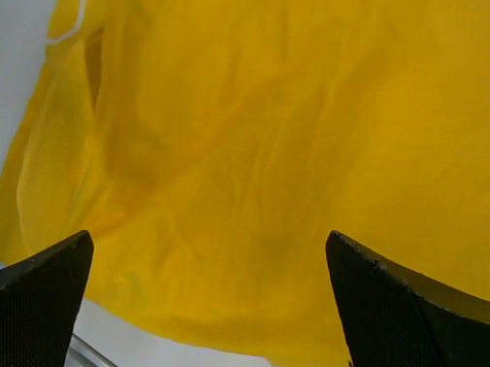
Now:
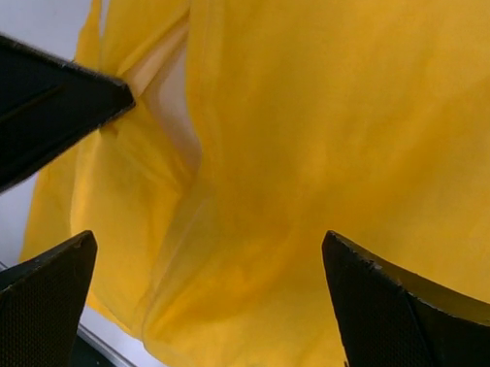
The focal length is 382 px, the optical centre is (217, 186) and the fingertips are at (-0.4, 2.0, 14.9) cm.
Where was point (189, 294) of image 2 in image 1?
[89, 223]
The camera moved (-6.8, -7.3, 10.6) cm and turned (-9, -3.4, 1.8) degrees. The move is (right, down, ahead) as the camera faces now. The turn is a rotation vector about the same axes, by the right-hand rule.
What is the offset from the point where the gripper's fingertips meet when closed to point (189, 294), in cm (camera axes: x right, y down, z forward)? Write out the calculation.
In image 1: (89, 223)
Lens distortion: small
Without the rotation = (89, 223) rotated by (9, 3.4, -1.8) degrees = (114, 166)
Parallax in y = 166 - 294 = -128 px
Pixels from centre = 166 - 186 = -20 px
Depth = (focal length · move down - pixels from centre · move ahead) / parallax = (382 · (-7.3) - (-20) · 10.6) / (-128) = (-2788.6 - (-212)) / (-128) = -2576.6 / (-128) = 20.1 cm
Right of the camera = (x - centre x) · depth / focal length = (189 - 217) · 20.1 / 382 = -1.5 cm
Down from the camera = (y - centre y) · depth / focal length = (294 - 186) · 20.1 / 382 = 5.7 cm
Offset = (right, down, depth) - fingertips = (-1.5, 5.7, 20.1) - (-0.4, 2.0, 14.9) = (-1.1, 3.7, 5.2) cm
Would closing now pinch that exact spot? no
